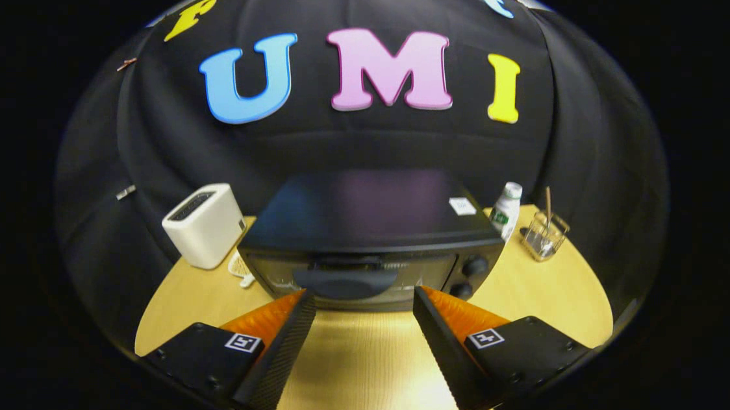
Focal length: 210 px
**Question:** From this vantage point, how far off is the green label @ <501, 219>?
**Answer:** 369 mm.

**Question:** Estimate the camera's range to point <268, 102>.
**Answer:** 558 mm.

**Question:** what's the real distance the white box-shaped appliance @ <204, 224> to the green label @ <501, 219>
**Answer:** 617 mm.

